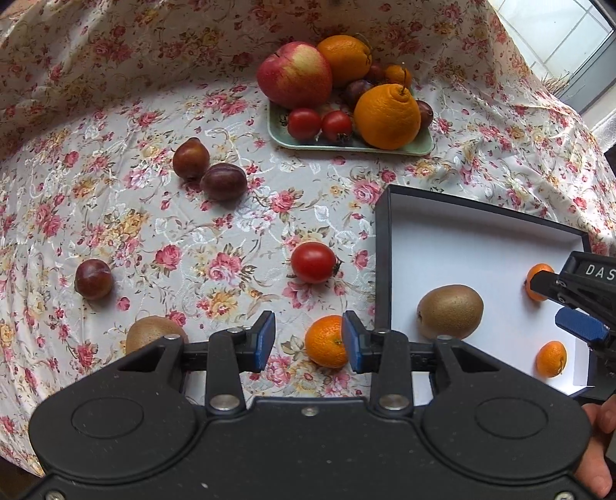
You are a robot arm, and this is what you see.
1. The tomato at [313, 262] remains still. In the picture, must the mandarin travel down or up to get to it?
up
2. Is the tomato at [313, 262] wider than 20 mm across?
yes
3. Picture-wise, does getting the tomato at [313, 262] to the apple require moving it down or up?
up
